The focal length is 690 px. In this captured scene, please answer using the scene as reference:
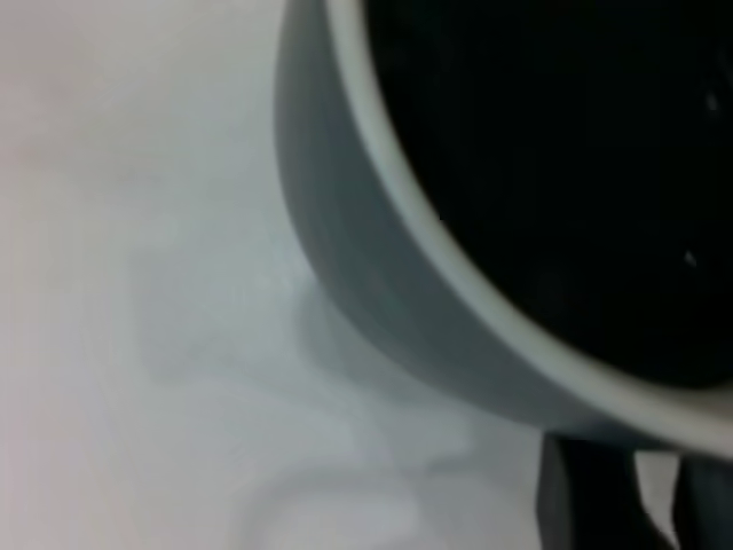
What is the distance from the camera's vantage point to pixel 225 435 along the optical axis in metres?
0.15

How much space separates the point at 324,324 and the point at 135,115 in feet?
0.20

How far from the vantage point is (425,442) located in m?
0.16

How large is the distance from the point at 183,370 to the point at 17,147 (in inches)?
2.32

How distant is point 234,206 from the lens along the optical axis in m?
0.15

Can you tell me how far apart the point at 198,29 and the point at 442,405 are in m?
0.10

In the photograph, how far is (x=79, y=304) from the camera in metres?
0.15

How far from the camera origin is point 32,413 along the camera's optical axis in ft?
0.49

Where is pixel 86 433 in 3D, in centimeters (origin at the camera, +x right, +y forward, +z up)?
(-5.9, 15.0, -3.3)

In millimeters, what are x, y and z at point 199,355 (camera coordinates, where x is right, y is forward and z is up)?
(-35, 153, -16)

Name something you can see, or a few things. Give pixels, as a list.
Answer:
- coffee (549, 160)
- cup (378, 288)

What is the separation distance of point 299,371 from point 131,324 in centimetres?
3.8

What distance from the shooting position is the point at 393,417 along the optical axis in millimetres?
157

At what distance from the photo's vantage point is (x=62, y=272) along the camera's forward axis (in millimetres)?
150

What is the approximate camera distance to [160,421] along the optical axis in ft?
0.50
